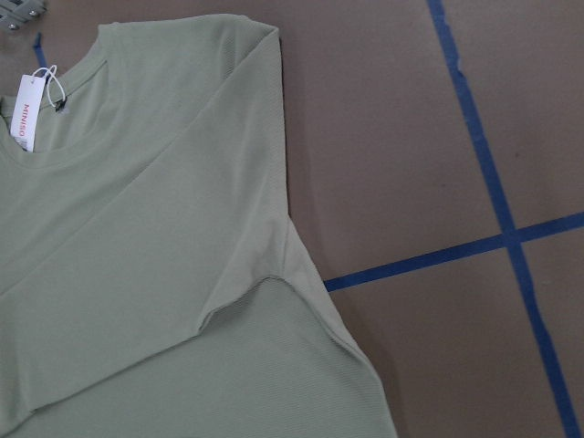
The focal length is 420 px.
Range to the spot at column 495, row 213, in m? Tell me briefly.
It's about 0.314 m away.
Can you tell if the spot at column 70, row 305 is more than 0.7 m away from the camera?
No
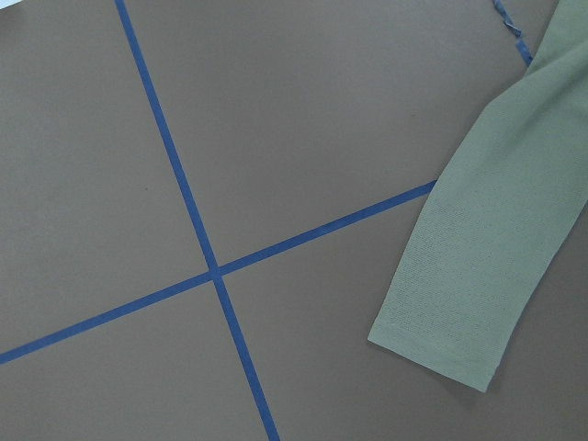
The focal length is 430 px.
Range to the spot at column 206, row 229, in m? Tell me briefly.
It's about 0.446 m away.
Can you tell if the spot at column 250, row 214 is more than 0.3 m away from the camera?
Yes
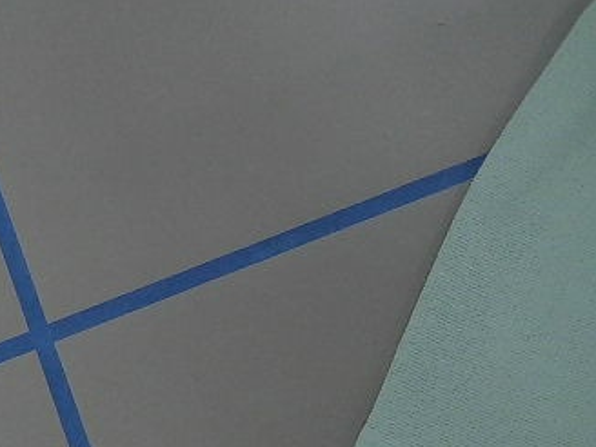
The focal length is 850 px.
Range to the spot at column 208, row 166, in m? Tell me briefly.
It's about 0.444 m away.
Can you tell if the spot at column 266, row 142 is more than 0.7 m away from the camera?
No
